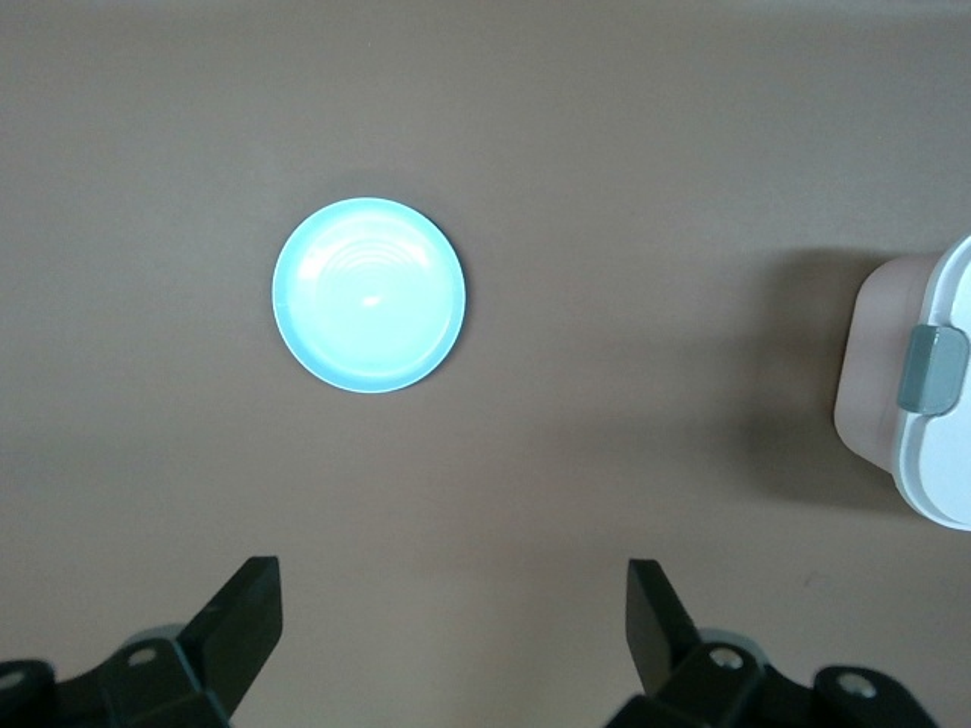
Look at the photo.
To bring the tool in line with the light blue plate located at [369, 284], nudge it left.
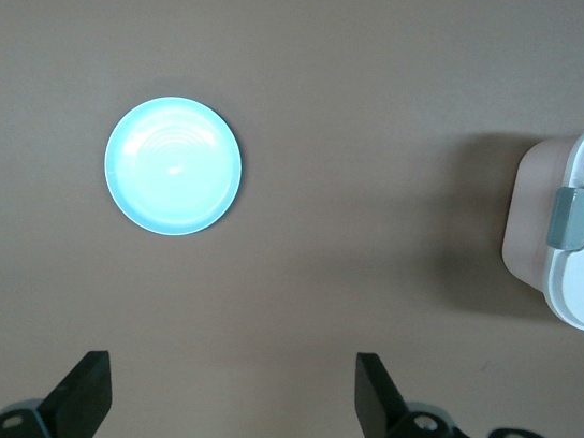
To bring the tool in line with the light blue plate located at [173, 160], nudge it left.
